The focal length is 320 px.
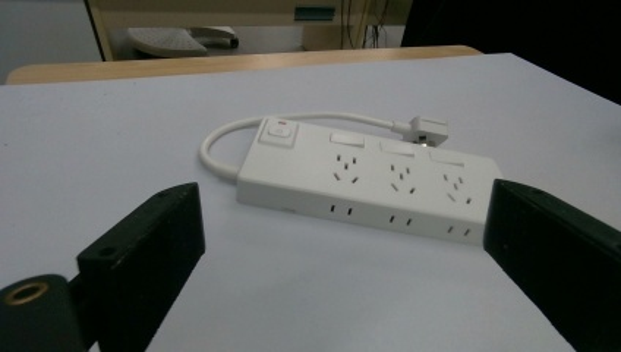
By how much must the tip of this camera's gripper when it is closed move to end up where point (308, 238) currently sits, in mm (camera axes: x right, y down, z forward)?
(-11, 36, 109)

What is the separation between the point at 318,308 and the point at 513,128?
349 mm

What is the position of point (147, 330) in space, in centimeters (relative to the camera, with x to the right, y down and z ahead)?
(-3.6, 3.4, 6.9)

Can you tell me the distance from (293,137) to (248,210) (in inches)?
2.83

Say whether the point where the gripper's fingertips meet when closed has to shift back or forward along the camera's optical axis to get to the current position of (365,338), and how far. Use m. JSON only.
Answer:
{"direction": "forward", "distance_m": 0.063}

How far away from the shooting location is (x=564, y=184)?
317 millimetres

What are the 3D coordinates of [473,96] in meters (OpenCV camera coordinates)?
(0.230, -0.113, 0.447)

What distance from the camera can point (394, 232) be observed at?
23.7 cm

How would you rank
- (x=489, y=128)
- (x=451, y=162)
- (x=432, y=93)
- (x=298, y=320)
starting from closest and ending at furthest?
1. (x=298, y=320)
2. (x=451, y=162)
3. (x=489, y=128)
4. (x=432, y=93)

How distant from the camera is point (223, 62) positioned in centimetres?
45.8

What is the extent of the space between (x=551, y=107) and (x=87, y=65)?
63.1cm

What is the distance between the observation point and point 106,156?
0.838 ft

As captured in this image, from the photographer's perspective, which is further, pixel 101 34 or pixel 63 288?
pixel 101 34

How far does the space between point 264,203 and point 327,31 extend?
1854 millimetres

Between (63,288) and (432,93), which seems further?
(432,93)

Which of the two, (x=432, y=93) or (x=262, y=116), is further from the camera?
(x=432, y=93)

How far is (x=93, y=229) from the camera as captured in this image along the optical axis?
204 millimetres

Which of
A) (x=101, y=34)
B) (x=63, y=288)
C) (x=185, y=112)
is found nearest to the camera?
(x=63, y=288)

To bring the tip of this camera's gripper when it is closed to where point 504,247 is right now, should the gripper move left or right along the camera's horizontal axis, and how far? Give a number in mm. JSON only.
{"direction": "right", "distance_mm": 45}

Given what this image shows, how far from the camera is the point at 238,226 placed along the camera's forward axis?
0.726ft

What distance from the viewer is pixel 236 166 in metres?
0.266

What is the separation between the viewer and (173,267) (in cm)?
7.9

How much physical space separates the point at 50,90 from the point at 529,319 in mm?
448

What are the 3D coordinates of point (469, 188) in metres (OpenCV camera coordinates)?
(0.125, 0.010, 0.251)

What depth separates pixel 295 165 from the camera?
24.1 centimetres

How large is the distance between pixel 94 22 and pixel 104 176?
126.0cm

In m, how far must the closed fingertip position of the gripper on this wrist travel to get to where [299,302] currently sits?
0.100
